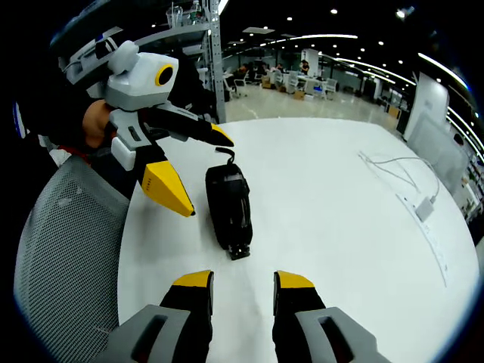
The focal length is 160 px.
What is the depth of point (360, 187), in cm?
25.4
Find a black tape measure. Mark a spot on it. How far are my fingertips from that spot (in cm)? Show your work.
Where the fingertips would meet: pixel (248, 265), depth: about 12.5 cm
Black tape measure: pixel (228, 206), depth: about 16.7 cm
Forward = object depth - fingertip depth = 16.7 - 12.5 = 4.2 cm
Right of the fingertips: about -1.9 cm
Down from the fingertips: about -4.7 cm
Straight-line distance = sqrt(forward^2 + right^2 + down^2) = sqrt(4.2^2 + (-1.9)^2 + (-4.7)^2) = 6.6 cm
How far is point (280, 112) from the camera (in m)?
2.504
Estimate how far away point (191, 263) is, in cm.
17.9
